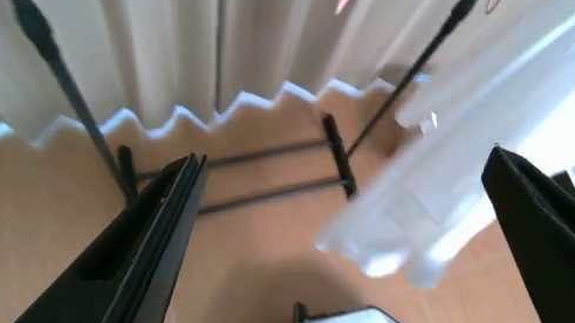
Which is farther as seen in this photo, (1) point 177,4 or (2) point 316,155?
(2) point 316,155

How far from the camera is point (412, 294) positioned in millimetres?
1312

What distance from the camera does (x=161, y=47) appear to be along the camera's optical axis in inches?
41.29

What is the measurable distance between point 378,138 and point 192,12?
885mm

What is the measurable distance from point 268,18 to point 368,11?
0.358 meters

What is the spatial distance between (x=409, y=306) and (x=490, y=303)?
33.2 cm

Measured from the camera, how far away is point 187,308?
117.4 cm

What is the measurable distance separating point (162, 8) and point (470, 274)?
4.362ft

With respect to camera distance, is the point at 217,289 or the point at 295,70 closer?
the point at 217,289

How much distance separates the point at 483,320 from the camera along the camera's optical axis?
1317mm

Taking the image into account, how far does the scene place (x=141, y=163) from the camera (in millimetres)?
1334

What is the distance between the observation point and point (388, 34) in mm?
1286

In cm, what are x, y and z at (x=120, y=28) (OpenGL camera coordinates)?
(-38.9, 31.0, -94.3)

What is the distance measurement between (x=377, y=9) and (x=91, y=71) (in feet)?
2.807

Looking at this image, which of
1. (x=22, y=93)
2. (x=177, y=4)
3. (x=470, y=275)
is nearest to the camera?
(x=177, y=4)

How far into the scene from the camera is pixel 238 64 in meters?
1.210

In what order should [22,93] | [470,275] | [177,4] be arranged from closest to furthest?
[177,4], [22,93], [470,275]

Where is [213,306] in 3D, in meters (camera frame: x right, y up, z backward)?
(-0.227, -0.448, -1.188)

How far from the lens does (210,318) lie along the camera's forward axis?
1.172 metres

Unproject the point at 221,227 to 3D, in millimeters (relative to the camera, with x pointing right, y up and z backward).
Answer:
(-216, -221, -1292)

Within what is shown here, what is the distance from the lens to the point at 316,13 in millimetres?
1149

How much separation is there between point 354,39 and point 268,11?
416 millimetres

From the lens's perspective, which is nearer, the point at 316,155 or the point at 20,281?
the point at 20,281
